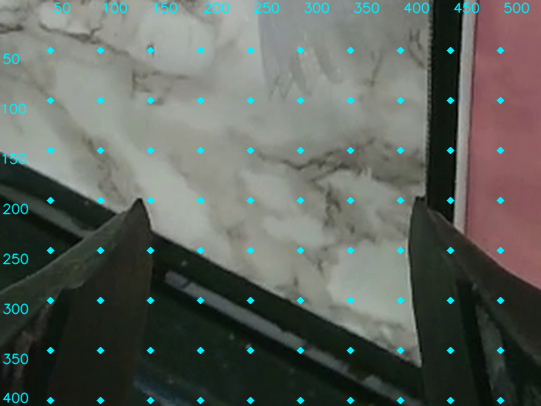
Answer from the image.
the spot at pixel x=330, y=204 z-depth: 285 millimeters.
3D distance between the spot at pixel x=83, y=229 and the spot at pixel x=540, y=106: 246 millimeters.
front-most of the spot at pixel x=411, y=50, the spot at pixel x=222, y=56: The spot at pixel x=411, y=50.
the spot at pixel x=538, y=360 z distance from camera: 73 millimeters.
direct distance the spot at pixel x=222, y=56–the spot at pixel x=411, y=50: 75 millimeters.
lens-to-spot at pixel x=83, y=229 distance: 368 millimeters.
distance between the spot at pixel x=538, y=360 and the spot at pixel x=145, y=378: 341 millimeters.
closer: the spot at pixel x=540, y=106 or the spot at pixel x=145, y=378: The spot at pixel x=540, y=106.
